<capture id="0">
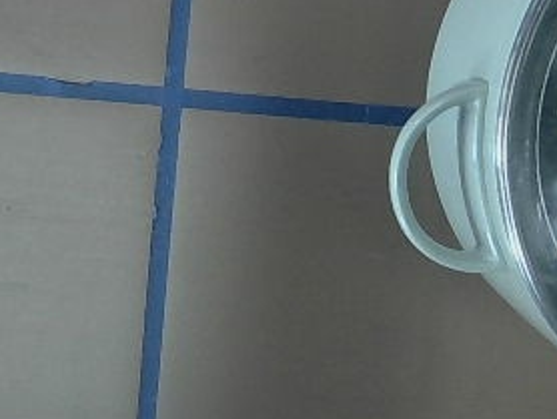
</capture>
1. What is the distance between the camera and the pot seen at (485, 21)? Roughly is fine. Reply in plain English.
The depth of the pot seen at (485, 21) is 0.36 m.
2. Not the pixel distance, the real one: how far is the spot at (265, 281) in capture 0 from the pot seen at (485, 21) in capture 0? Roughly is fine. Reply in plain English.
From the spot at (265, 281) in capture 0 to the pot seen at (485, 21) in capture 0 it is 0.19 m.
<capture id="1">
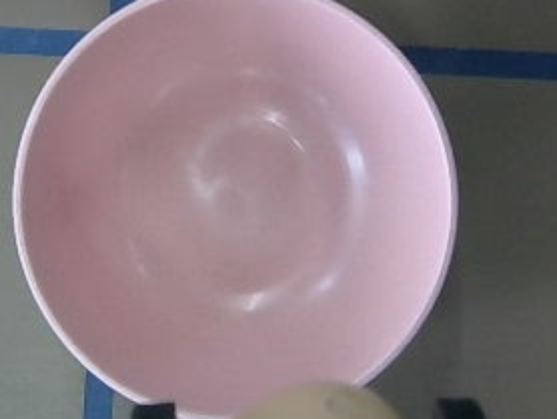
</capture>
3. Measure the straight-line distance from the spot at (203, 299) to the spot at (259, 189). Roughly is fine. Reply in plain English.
The actual distance between the spot at (203, 299) and the spot at (259, 189) is close to 0.04 m.
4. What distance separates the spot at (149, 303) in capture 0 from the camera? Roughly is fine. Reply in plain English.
The camera depth at the spot at (149, 303) in capture 0 is 0.49 m.
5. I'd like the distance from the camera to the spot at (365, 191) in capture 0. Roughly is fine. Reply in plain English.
Relative to the camera, the spot at (365, 191) in capture 0 sits at a depth of 0.48 m.
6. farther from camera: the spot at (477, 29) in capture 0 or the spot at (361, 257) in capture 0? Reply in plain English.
In terms of distance to the camera, between the spot at (477, 29) in capture 0 and the spot at (361, 257) in capture 0 the larger belongs to the spot at (361, 257) in capture 0.
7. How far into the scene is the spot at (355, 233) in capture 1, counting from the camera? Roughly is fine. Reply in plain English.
The spot at (355, 233) in capture 1 sits 0.33 m from the camera.
